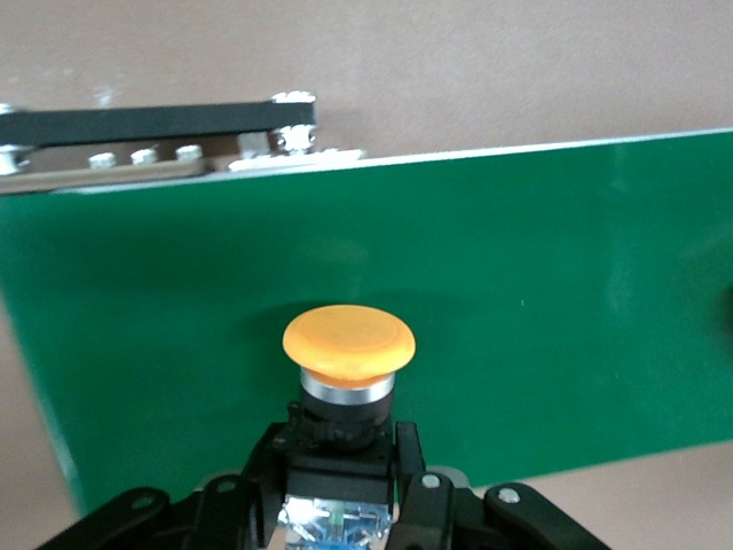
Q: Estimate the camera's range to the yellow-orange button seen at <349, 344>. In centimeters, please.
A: 13.4 cm.
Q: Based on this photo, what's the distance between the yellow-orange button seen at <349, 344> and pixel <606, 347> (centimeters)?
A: 12.2 cm.
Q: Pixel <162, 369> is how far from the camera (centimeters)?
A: 16.6 cm.
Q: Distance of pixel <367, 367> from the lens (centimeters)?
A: 13.0 cm.
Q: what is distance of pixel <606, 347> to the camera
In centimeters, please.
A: 19.0 cm.
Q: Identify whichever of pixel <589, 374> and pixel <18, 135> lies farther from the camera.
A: Pixel <589, 374>.
